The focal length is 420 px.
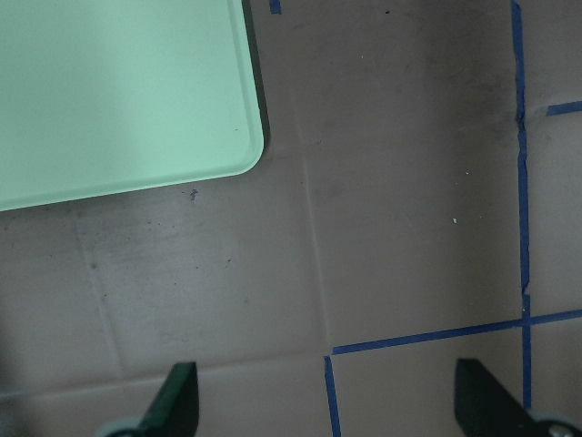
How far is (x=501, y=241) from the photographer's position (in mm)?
474

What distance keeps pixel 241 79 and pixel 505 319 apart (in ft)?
1.328

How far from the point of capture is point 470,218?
46.7 centimetres

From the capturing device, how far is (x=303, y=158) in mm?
446

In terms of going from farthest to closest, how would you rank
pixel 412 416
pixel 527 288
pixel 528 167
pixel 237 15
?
1. pixel 412 416
2. pixel 527 288
3. pixel 528 167
4. pixel 237 15

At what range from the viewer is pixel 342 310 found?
1.596 ft

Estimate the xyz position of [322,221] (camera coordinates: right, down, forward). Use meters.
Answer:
(0.028, 0.007, 0.462)

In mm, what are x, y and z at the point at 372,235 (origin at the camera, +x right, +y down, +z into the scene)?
(84, 22, 467)

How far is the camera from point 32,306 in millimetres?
472

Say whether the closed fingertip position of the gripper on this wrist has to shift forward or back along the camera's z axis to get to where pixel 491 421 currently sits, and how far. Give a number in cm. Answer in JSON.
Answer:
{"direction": "back", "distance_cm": 4.1}

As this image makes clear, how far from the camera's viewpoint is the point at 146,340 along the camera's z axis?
0.487m

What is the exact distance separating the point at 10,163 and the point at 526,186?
55.1cm

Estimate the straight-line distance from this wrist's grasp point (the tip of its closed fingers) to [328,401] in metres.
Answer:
0.392

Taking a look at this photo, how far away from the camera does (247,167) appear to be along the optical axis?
438 mm

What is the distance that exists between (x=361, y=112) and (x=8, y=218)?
39.3cm

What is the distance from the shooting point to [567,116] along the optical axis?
445 mm

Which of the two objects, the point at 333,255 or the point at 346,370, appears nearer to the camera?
the point at 333,255

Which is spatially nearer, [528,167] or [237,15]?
[237,15]

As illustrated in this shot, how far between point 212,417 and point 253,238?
23.3 cm

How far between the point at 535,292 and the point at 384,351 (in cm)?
18.9

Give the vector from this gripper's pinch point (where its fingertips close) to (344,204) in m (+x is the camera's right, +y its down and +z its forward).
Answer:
(0.041, -0.072, 0.299)

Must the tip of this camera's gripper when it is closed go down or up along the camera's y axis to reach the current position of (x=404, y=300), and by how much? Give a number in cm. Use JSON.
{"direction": "down", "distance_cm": 3.9}

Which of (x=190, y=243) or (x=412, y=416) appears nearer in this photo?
(x=190, y=243)

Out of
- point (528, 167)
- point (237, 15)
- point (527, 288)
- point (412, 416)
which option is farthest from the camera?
point (412, 416)

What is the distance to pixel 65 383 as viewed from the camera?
1.624ft

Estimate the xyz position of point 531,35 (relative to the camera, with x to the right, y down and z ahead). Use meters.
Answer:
(0.239, -0.183, 0.426)

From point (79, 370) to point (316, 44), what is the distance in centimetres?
45.3
